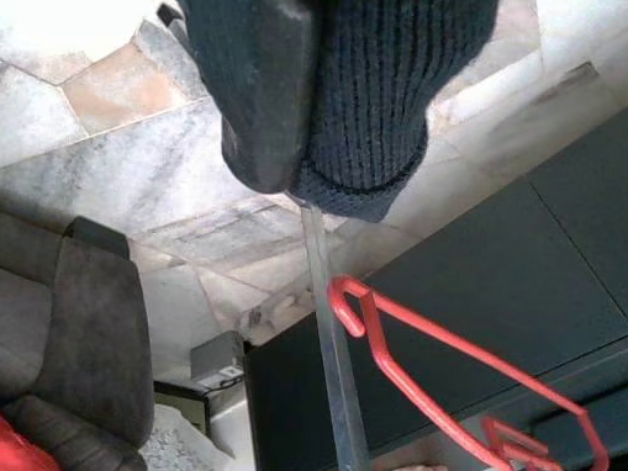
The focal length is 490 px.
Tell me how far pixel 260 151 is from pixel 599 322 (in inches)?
29.67

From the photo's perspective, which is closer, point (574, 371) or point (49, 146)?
point (574, 371)

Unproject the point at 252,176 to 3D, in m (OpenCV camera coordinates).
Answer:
(-0.010, -0.010, 0.082)

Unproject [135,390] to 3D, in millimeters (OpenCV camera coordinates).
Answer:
(-316, 273, 869)

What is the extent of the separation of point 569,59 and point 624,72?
0.148 metres

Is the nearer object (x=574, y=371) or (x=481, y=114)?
(x=574, y=371)

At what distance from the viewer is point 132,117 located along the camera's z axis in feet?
2.802

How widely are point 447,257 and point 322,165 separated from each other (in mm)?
855

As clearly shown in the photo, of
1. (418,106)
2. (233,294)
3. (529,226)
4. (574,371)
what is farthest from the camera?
(233,294)

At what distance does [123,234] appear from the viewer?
3.494 feet

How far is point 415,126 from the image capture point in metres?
0.071

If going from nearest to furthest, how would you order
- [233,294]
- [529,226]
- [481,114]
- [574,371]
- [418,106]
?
[418,106] < [574,371] < [529,226] < [481,114] < [233,294]

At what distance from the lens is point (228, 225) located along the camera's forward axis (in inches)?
43.96

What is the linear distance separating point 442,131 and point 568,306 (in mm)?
451

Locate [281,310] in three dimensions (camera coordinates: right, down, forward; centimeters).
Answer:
(-9.0, 20.7, 138.9)

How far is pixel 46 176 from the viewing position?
35.77 inches

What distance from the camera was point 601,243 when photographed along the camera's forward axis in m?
0.734

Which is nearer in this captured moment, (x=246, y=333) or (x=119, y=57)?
(x=119, y=57)

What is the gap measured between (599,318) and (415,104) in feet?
2.464

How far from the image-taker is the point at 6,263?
0.799 meters

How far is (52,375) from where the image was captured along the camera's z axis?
76.4 cm

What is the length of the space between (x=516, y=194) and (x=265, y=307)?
2.553 ft

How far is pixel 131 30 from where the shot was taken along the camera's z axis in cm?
74.0
